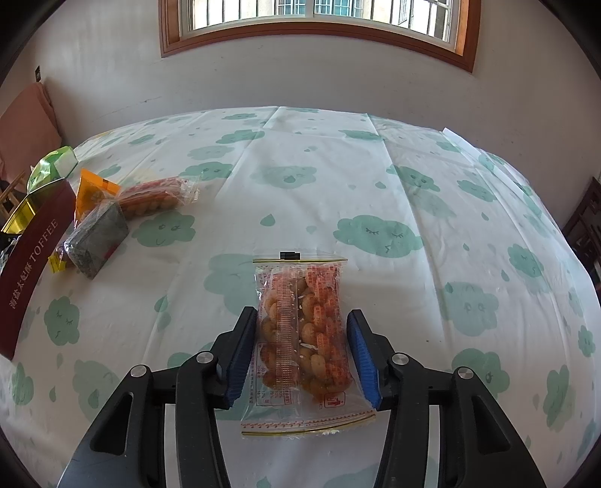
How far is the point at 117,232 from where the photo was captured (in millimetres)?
155

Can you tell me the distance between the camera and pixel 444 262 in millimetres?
158

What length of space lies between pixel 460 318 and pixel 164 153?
39.2 cm

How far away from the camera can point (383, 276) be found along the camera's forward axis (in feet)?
0.49

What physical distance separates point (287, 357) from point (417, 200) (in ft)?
0.64

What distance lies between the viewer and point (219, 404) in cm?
6.1

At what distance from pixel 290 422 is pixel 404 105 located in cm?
116.6

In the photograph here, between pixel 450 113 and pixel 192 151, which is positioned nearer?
pixel 192 151

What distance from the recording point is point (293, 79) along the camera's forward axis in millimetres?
828

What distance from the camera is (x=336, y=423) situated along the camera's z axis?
0.284ft

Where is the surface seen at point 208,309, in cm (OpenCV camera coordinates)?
(-5.6, 3.4, 13.0)

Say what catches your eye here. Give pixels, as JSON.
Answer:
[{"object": "grey bar", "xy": [96, 240]}]

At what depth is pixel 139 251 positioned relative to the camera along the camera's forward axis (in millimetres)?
156

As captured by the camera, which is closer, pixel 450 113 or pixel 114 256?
pixel 114 256

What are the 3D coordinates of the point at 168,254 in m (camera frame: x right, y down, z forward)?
(-0.101, 0.000, 0.155)

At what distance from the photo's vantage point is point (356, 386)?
0.319ft

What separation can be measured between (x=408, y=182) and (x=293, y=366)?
22.2cm

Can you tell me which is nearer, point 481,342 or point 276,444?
point 276,444
